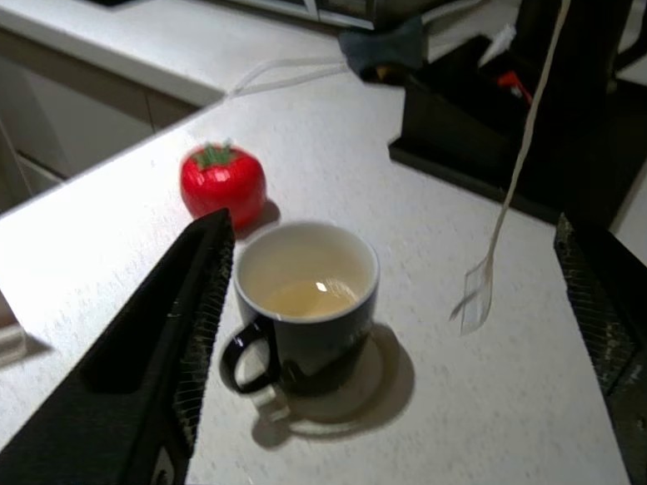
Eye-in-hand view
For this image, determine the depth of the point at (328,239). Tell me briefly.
Around 37.3 cm.
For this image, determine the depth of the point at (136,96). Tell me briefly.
Roughly 88.7 cm.
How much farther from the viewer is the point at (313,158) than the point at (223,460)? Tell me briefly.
Around 26.8 cm deeper.
